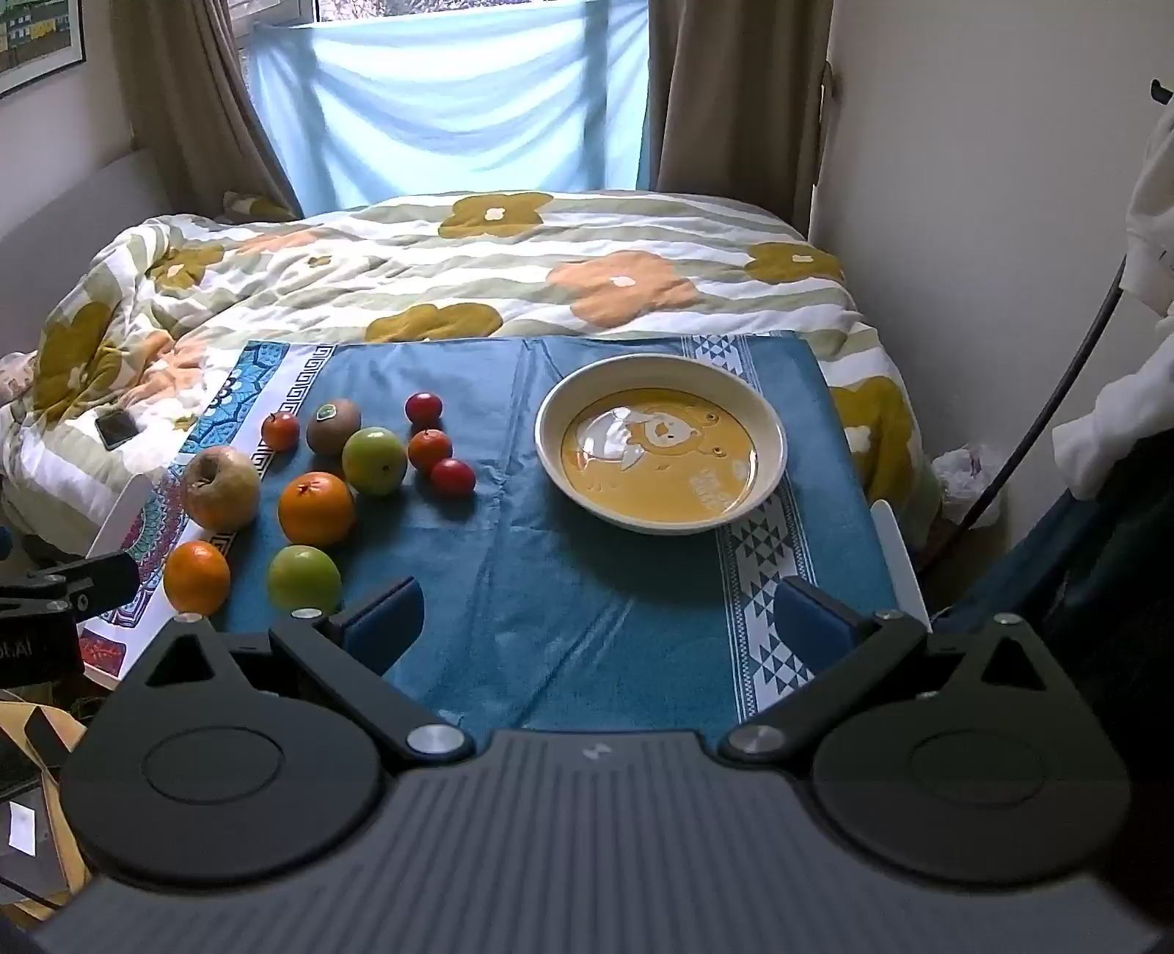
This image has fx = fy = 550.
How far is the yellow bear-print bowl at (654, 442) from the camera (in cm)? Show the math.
Physical size: about 19.9 cm
Edge pixels: (536, 444), (786, 444)
Size in pixels = 786 - 536 = 250 px
Depth = focal length * physical size / size in pixels = 550 * 19.9 / 250 = 43.8 cm
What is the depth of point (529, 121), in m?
1.496
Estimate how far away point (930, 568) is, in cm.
76.2
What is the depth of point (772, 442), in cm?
43.4
